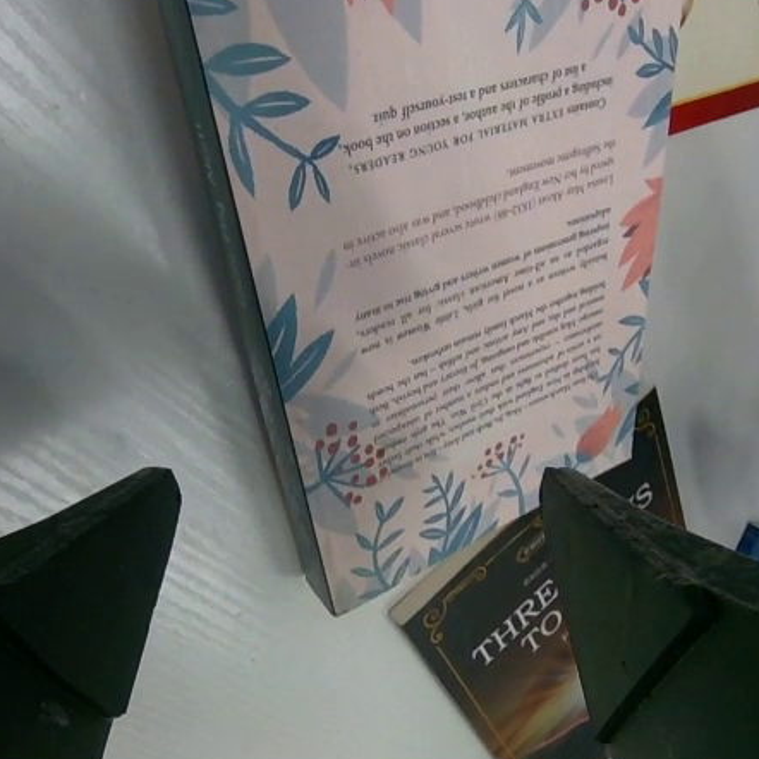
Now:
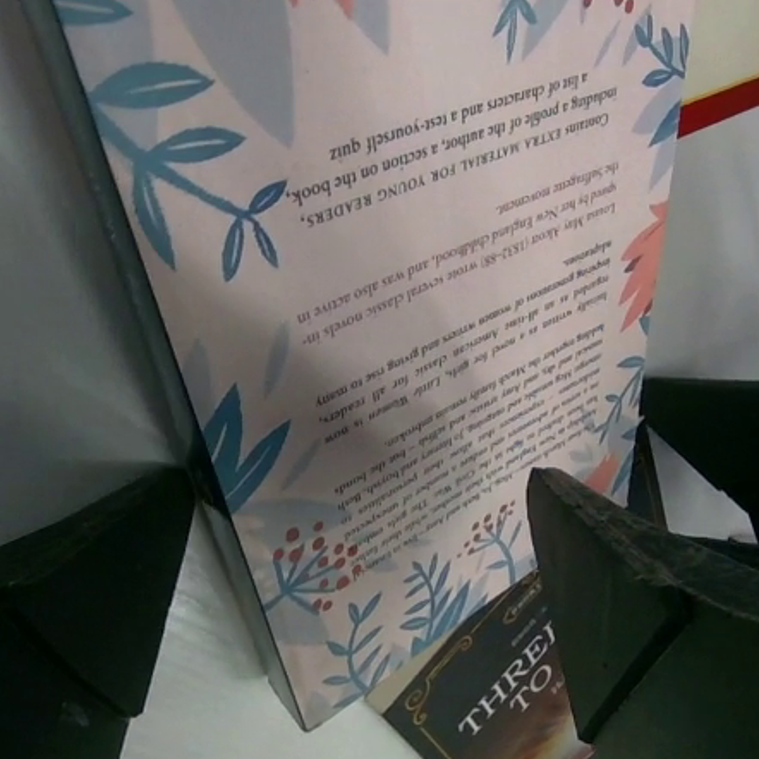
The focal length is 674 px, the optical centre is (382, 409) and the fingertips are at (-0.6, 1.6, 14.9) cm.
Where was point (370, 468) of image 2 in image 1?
[398, 381]
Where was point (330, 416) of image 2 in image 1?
[366, 331]
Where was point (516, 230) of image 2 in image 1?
[524, 191]
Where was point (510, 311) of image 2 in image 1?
[519, 260]
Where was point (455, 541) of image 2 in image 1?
[470, 463]
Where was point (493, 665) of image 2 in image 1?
[506, 600]
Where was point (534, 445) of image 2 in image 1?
[542, 385]
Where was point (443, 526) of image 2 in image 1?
[459, 446]
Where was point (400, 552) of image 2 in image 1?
[421, 462]
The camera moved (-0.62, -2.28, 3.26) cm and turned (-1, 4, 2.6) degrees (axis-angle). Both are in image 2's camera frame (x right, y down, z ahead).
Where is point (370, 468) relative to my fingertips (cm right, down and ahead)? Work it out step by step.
In image 1: (398, 381)
Lens distortion: small
Corrected for the turn = (398, 381) rotated by (1, -4, -2.6) degrees = (349, 370)
Shift in y = 370 − 468 = -98 px
Pixels from centre = 370 − 409 = -39 px
Depth = (focal length × move down − pixels from centre × move ahead) / shift = (674 × (-2.28) − (-39) × 3.26) / (-98) = (-1536.72 − (-127.14)) / (-98) = -1409.58 / (-98) = 14.4 cm
Right of the camera = (x − centre x) × depth / focal length = (370 − 382) × 14.4 / 674 = -0.3 cm
Down from the camera = (y − centre y) × depth / focal length = (468 − 409) × 14.4 / 674 = 1.3 cm
Offset = (right, down, depth) − fingertips = (-0.3, 1.3, 14.4) − (-0.6, 1.6, 14.9) = (0.3, -0.3, -0.5) cm
Would the fingertips close on that exact spot? yes
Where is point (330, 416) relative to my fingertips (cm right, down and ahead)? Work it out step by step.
In image 1: (366, 331)
Lens distortion: small
Corrected for the turn = (366, 331) rotated by (1, -4, -2.6) degrees = (315, 321)
Shift in y = 321 − 416 = -95 px
Pixels from centre = 321 − 409 = -88 px
Depth = (focal length × move down − pixels from centre × move ahead) / shift = (674 × (-2.28) − (-88) × 3.26) / (-95) = (-1536.72 − (-286.88)) / (-95) = -1249.84 / (-95) = 13.2 cm
Right of the camera = (x − centre x) × depth / focal length = (330 − 382) × 13.2 / 674 = -1.0 cm
Down from the camera = (y − centre y) × depth / focal length = (416 − 409) × 13.2 / 674 = 0.1 cm
Offset = (right, down, depth) − fingertips = (-1.0, 0.1, 13.2) − (-0.6, 1.6, 14.9) = (-0.4, -1.5, -1.7) cm
Would the fingertips close on that exact spot? no
